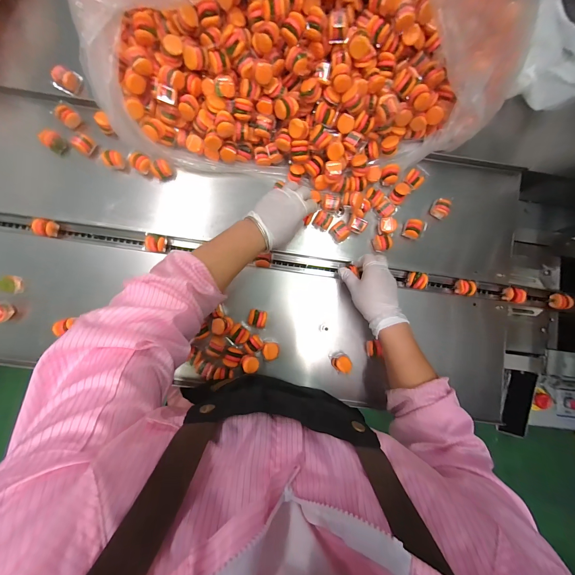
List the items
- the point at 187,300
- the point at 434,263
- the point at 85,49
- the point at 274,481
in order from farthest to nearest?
the point at 434,263 → the point at 85,49 → the point at 187,300 → the point at 274,481

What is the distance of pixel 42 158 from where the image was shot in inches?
28.59

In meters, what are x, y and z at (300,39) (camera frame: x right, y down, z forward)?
(0.020, -0.385, 0.429)

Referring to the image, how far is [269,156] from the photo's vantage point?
1.671 feet

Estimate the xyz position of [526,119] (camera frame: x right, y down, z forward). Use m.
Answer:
(0.533, -0.375, 0.617)

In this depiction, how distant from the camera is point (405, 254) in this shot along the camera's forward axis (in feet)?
3.372

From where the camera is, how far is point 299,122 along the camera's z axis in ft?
1.508

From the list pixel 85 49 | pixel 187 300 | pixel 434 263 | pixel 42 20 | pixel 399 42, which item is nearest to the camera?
pixel 187 300

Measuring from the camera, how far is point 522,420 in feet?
2.298

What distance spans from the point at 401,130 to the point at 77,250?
1218 mm

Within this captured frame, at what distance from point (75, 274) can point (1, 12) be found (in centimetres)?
85.4

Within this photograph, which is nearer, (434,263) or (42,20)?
(42,20)

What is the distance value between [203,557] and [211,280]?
0.864 ft

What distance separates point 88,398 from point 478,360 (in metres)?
0.822

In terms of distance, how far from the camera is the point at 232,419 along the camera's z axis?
284 mm

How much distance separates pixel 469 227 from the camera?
81.0 centimetres

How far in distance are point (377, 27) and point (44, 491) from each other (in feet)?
2.200

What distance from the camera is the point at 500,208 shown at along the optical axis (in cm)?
73.4

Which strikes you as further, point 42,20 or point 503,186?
point 503,186

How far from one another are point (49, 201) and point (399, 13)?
3.082 feet

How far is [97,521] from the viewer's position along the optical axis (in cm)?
16.6

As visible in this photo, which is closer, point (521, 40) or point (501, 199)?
point (521, 40)

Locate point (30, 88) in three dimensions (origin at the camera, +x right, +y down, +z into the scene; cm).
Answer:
(-56.4, -43.7, 60.7)
